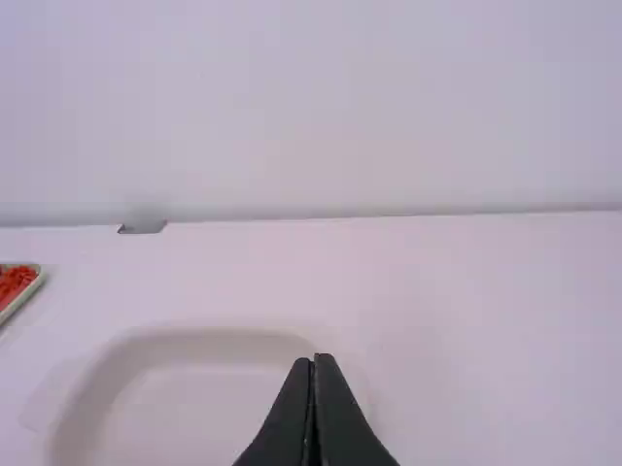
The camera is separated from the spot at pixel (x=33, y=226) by 60 centimetres.
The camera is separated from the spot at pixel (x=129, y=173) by 56 centimetres.
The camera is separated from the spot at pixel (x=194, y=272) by 47 centimetres.
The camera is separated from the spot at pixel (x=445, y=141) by 55 centimetres.
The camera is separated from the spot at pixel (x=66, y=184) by 57 centimetres.
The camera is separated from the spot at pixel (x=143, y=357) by 32 centimetres.
